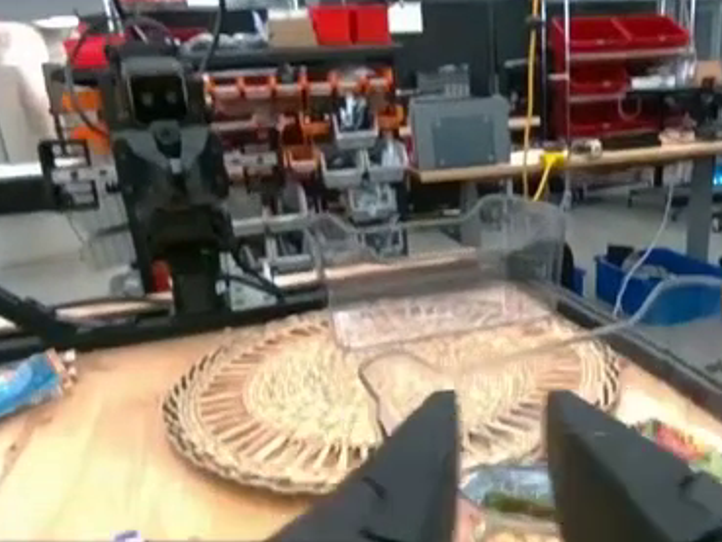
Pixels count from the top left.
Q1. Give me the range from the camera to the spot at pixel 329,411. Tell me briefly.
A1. Approximately 49.5 centimetres.

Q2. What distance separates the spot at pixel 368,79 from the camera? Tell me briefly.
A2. The depth is 250.0 centimetres.

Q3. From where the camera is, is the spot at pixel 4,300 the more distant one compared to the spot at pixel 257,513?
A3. Yes.

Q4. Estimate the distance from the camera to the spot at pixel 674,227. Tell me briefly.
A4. 374.6 centimetres.

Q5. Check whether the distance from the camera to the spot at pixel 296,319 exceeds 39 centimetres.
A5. Yes.

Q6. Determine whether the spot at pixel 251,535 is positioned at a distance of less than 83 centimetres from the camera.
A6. Yes.

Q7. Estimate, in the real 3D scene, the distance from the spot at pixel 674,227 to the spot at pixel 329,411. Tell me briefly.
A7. Somewhere around 381.6 centimetres.

